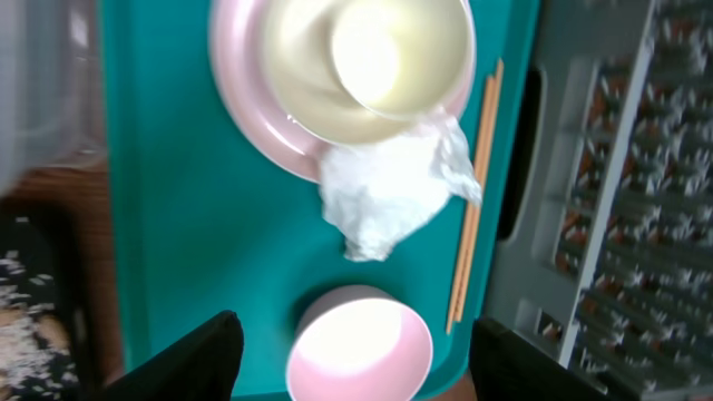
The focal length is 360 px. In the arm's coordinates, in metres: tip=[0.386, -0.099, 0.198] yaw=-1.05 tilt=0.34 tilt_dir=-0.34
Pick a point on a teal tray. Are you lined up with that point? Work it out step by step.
Teal tray: at (228, 245)
Where the gripper would land: (291, 185)
Offset right in the picture ≈ -0.051 m
Offset up in the picture ≈ -0.046 m
Picture right, in the arm's axes = (cos(yaw), sin(yaw)) = (cos(-1.05), sin(-1.05)) = (0.498, -0.867)
Picture up, in the arm's axes = (-sin(yaw), cos(yaw)) = (0.867, 0.498)
Move = offset right * picture right + offset up * picture up = -0.051 * (0.498, -0.867) + (-0.046) * (0.867, 0.498) = (-0.065, 0.021) m
New position = tip + move = (0.386, -0.099) + (-0.065, 0.021) = (0.321, -0.078) m
Length of the move = sqrt((-0.065)^2 + 0.021^2) = 0.068 m
Lined up (within 0.02 m)? 0.068 >= 0.02, so no
